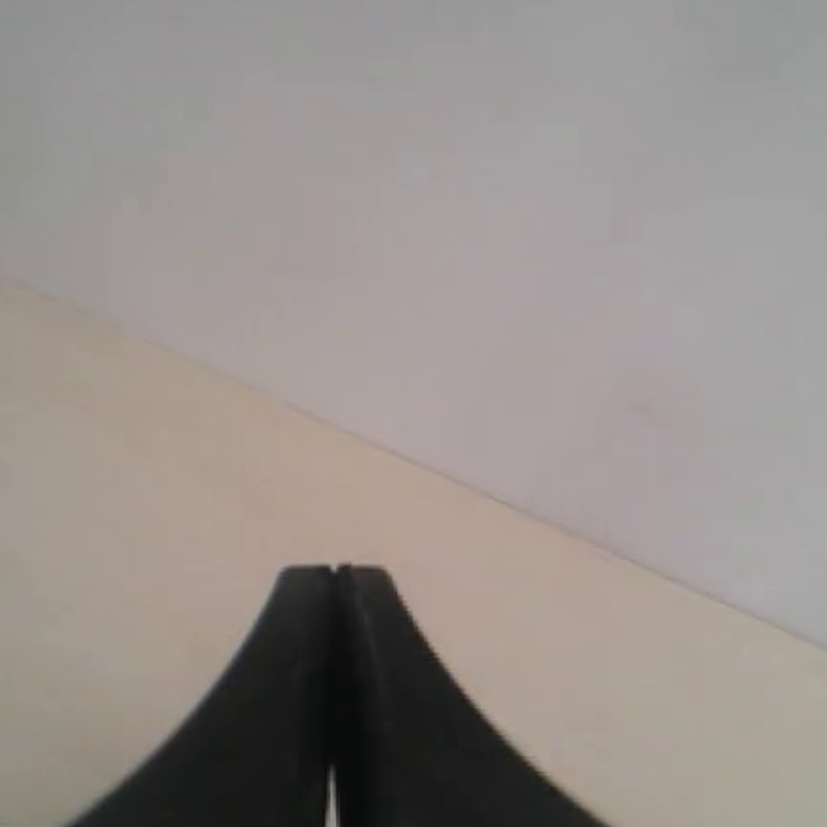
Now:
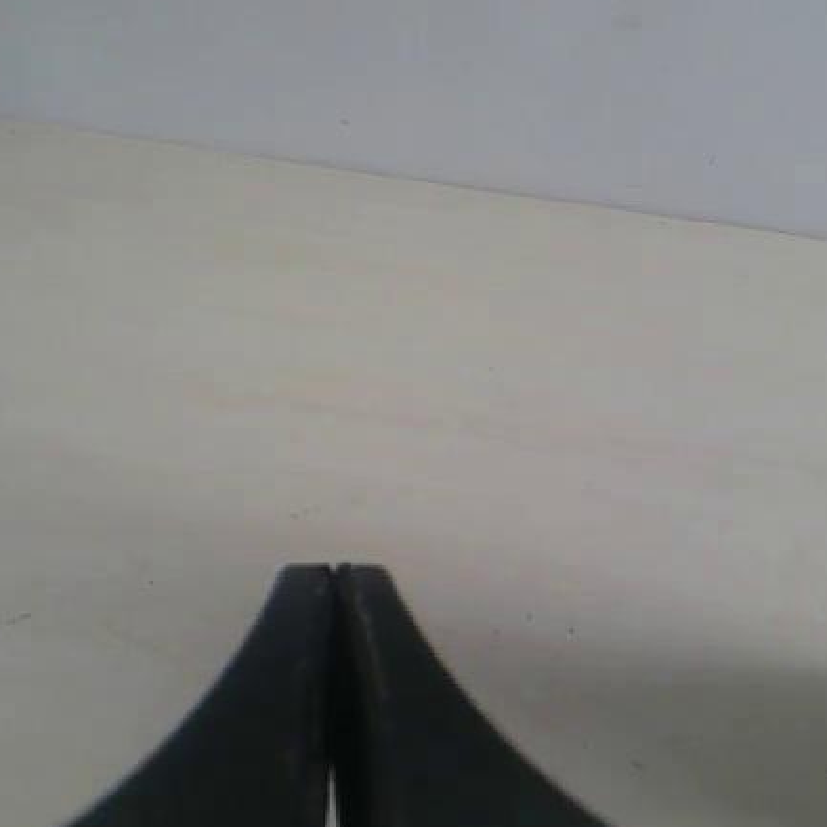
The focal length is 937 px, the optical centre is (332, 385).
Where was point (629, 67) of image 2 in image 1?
[629, 440]
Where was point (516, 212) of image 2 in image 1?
[507, 528]
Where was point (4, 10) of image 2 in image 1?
[137, 249]
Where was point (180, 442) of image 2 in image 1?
[171, 690]
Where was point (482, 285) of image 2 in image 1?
[459, 596]
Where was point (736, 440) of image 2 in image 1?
[632, 814]
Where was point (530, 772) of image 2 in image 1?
on the gripper
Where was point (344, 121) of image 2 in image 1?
[384, 409]
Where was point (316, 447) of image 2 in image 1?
hidden
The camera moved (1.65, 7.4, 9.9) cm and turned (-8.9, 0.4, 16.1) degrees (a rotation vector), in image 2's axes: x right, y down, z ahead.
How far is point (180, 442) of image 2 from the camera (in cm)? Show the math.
Same point in image 1: (171, 690)
Lens distortion: small
Without the rotation = (171, 690) rotated by (8.9, -0.4, -16.1) degrees = (238, 569)
Disparity in y = 569 − 442 = 127 px
Pixels from centre = 569 − 385 = 184 px
Depth = (focal length × move down − pixels from centre × move ahead) ÷ disparity = (937 × 7.4 − 184 × 9.9) ÷ 127 = (6933.8 − 1821.6) ÷ 127 = 5112.2 ÷ 127 = 40.3 cm
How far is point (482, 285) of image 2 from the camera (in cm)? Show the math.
Same point in image 1: (459, 596)
Lens distortion: small
Without the rotation = (459, 596) rotated by (8.9, -0.4, -16.1) degrees = (482, 407)
Disparity in y = 407 − 285 = 122 px
Pixels from centre = 407 − 385 = 22 px
Depth = (focal length × move down − pixels from centre × move ahead) ÷ disparity = (937 × 7.4 − 22 × 9.9) ÷ 122 = (6933.8 − 217.8) ÷ 122 = 6716 ÷ 122 = 55.0 cm
